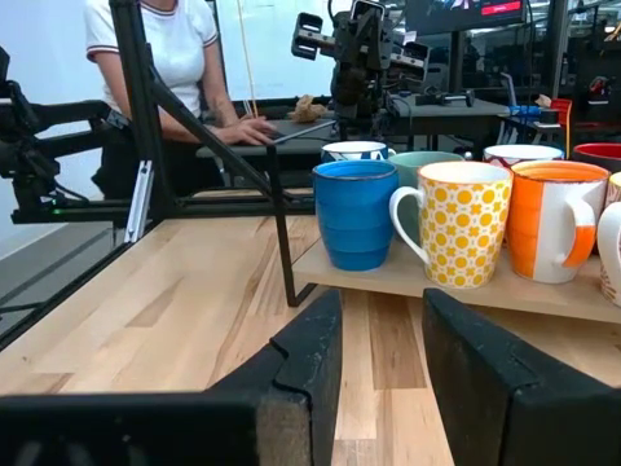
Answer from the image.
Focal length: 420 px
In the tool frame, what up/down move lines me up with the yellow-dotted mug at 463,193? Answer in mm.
Down 36 millimeters.
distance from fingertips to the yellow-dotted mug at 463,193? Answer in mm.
264 millimeters.
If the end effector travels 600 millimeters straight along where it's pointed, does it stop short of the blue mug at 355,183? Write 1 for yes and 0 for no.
0
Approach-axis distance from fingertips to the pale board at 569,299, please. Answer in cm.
23.5 centimeters.
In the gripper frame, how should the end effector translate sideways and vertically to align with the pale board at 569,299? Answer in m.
Right 0.188 meters, down 0.131 meters.
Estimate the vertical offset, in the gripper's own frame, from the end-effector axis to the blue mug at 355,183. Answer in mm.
Down 37 millimeters.
